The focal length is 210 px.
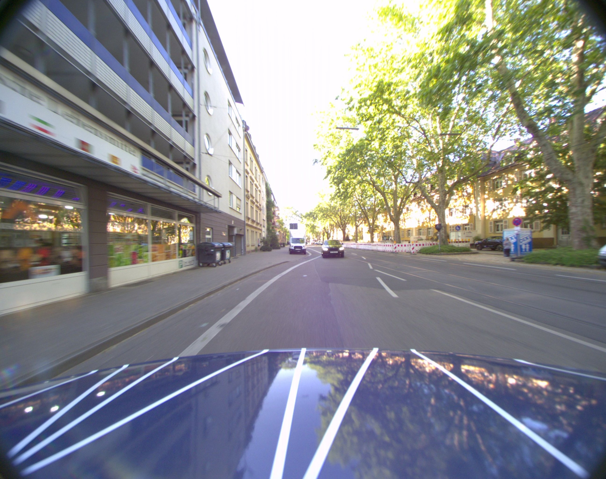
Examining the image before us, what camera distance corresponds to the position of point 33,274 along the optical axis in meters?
4.60

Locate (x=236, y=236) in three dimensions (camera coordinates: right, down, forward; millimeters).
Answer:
(-6880, -556, 21776)

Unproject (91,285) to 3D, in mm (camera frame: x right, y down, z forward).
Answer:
(-5826, 1206, 5843)

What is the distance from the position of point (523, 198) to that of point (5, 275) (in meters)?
33.6

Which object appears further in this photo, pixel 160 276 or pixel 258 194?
pixel 258 194

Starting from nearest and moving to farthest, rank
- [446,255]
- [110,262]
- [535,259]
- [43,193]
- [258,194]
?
[43,193] < [110,262] < [535,259] < [446,255] < [258,194]

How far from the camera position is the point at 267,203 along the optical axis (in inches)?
1785

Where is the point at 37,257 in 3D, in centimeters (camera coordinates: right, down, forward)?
(-595, 36, 475)

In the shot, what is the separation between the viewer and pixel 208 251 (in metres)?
11.8

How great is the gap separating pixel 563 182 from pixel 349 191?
24.5 m

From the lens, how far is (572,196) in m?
11.8

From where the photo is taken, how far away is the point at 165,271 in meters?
9.39

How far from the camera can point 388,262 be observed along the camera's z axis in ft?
50.0

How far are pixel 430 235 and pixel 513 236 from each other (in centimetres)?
2750

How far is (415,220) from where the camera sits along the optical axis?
154ft

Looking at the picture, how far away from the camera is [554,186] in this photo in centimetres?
2223

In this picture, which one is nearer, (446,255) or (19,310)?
(19,310)

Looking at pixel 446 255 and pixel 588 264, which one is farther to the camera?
pixel 446 255

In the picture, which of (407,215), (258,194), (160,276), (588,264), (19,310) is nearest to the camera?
(19,310)

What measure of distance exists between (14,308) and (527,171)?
4122cm

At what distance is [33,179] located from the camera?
4.65 metres

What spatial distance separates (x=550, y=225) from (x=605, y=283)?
15.6 meters

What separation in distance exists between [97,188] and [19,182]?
1.52 m
